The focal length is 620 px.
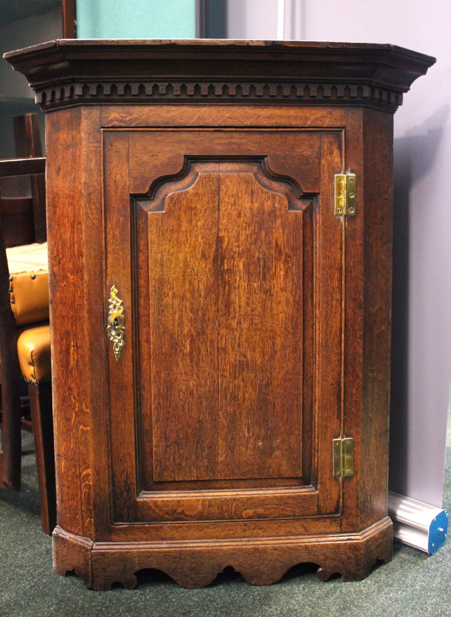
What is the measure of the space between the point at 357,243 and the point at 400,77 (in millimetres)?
397

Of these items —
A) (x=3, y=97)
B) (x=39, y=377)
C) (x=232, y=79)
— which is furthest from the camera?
(x=3, y=97)

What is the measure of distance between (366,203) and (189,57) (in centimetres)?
51

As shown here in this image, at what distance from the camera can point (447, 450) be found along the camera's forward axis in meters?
2.39

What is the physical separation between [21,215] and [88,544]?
5.51ft

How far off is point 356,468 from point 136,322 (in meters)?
0.63

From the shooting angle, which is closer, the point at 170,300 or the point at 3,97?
the point at 170,300

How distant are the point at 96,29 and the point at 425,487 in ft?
6.66

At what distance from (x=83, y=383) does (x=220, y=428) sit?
1.11ft

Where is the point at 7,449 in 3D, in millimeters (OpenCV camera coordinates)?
(-643, 417, 1844)

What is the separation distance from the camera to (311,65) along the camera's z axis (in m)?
1.32

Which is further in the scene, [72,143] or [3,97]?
[3,97]

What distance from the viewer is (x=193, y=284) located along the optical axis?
1.43 m

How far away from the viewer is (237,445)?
4.85 ft

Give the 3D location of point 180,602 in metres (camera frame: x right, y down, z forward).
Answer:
(-0.11, 0.68, 1.45)

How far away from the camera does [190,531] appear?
1484 mm

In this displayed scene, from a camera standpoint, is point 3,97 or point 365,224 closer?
point 365,224

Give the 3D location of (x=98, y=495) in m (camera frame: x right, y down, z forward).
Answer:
(-0.30, 0.44, 1.47)

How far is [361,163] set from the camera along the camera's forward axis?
55.6 inches

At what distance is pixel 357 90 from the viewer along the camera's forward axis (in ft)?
4.50

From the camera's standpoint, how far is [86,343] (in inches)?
56.4

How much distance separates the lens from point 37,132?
9.20ft

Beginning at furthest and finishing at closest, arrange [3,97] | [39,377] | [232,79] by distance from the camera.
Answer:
[3,97] → [39,377] → [232,79]
